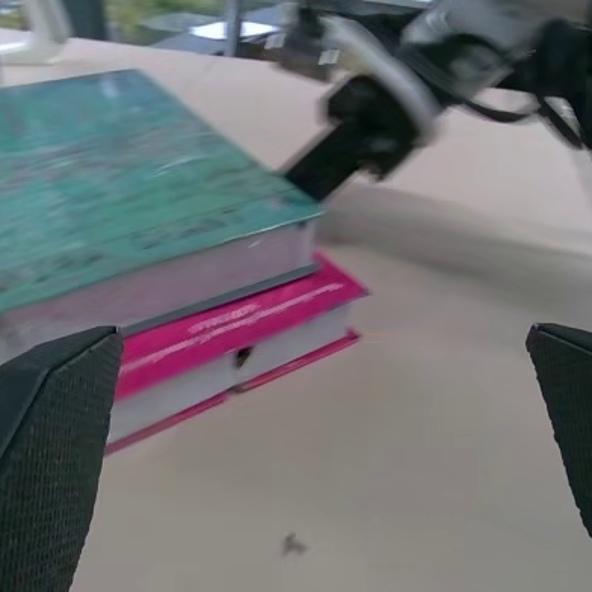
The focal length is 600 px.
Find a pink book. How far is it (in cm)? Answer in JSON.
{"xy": [183, 366], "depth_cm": 23.6}
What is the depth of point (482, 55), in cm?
29.6
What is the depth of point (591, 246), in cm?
37.4
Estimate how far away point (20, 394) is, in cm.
6.9
